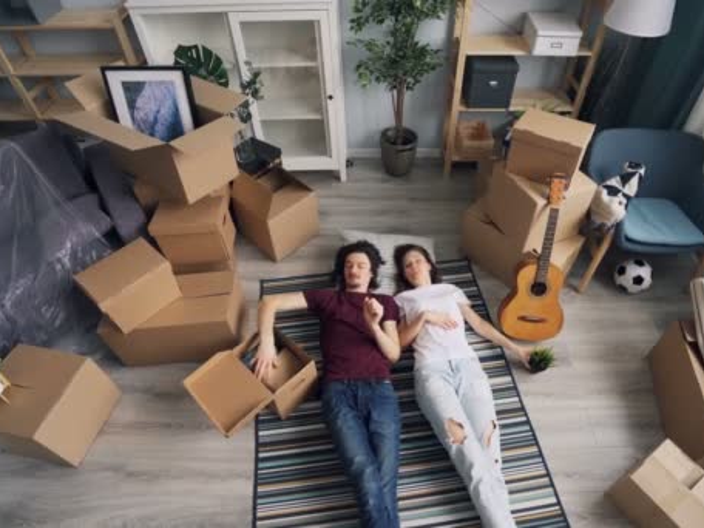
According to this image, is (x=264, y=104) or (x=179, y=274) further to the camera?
(x=264, y=104)

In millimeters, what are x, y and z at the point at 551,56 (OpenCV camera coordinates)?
(1118, -1157, 2484)

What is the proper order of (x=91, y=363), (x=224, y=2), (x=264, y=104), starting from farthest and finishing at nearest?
(x=264, y=104), (x=224, y=2), (x=91, y=363)

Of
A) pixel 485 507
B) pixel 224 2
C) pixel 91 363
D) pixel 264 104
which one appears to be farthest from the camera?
pixel 264 104

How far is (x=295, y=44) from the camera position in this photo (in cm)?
256

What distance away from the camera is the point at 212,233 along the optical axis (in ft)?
6.75

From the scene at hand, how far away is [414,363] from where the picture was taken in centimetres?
184

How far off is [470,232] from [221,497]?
1593 millimetres

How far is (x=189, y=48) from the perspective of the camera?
2.27 meters

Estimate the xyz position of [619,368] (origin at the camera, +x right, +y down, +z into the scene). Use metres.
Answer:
(1.17, 0.45, 1.92)

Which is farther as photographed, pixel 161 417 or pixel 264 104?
pixel 264 104

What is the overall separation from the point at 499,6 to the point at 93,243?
90.9 inches

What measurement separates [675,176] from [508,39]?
1103 mm

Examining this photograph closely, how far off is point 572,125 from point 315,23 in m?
1.30

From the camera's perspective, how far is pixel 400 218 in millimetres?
2672

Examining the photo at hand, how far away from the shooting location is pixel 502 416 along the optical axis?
180 cm

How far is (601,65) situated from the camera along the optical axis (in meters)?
2.42

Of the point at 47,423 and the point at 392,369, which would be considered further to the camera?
the point at 392,369

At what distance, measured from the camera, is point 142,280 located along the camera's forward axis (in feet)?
5.86

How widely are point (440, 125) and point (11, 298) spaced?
7.89 feet

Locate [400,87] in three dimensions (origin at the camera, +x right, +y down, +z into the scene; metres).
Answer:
(0.27, -0.96, 2.48)

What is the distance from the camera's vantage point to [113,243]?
217 cm

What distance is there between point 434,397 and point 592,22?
2153 millimetres
